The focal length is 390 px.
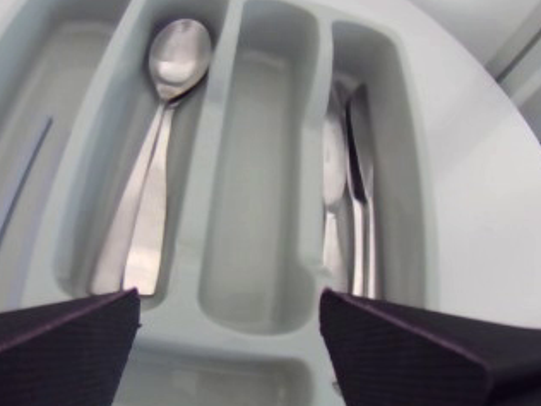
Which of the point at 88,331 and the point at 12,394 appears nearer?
the point at 12,394

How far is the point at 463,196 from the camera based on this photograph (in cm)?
40.1

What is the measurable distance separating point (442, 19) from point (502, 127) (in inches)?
9.33

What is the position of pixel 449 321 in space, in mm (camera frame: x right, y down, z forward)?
(36, 23, 70)

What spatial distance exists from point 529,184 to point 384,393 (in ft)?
1.668

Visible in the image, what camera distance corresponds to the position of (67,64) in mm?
314

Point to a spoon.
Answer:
(160, 113)

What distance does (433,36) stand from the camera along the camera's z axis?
0.497 m

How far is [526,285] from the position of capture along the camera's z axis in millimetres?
387

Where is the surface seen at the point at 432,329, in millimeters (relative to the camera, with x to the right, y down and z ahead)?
(30, 23, 65)

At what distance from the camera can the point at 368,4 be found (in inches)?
18.72

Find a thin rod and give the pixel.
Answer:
(11,209)

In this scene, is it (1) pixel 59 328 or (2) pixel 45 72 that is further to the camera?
(2) pixel 45 72

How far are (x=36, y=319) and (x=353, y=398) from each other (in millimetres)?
76

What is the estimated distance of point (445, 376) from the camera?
2.20 inches

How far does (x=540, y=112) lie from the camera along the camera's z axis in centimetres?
59.2

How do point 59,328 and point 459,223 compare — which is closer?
point 59,328

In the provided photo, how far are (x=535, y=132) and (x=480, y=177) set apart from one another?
34.7cm

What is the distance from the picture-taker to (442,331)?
6.4cm
